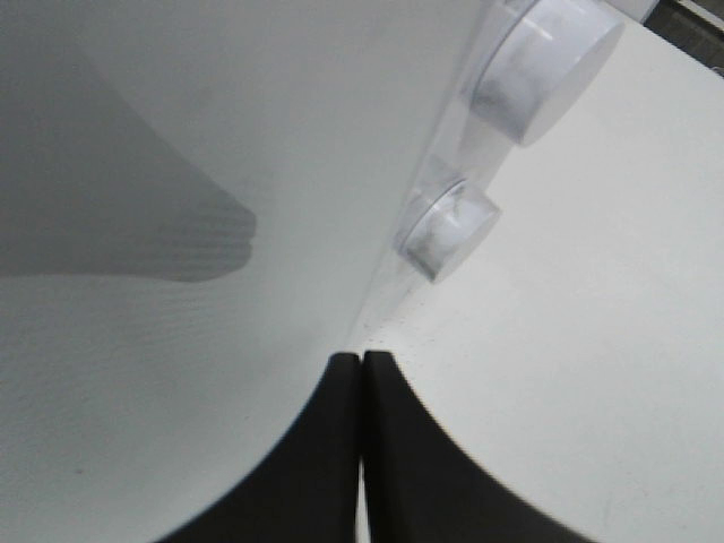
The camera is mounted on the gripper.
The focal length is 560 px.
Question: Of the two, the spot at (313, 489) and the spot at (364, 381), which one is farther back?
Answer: the spot at (364, 381)

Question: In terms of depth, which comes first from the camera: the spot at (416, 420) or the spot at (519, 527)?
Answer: the spot at (519, 527)

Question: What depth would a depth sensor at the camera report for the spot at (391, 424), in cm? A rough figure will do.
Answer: 9 centimetres

